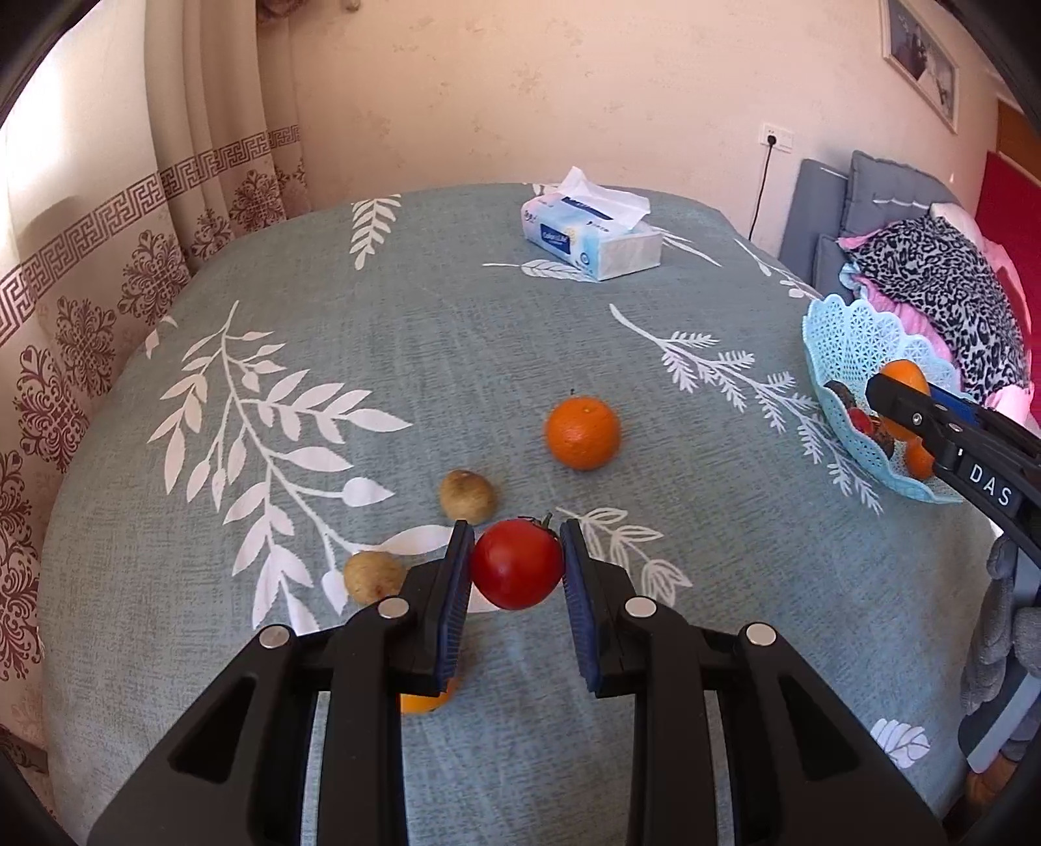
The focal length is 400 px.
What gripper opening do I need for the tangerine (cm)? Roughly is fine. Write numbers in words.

Four centimetres

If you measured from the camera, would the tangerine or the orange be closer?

The orange

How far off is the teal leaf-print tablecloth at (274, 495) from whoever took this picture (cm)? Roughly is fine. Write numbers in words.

Twenty centimetres

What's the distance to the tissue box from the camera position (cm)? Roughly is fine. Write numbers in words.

Thirty-two centimetres

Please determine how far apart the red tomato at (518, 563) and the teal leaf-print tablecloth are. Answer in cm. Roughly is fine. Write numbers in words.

Seventeen centimetres

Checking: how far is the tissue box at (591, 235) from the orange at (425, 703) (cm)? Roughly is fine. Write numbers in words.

Thirty-six centimetres

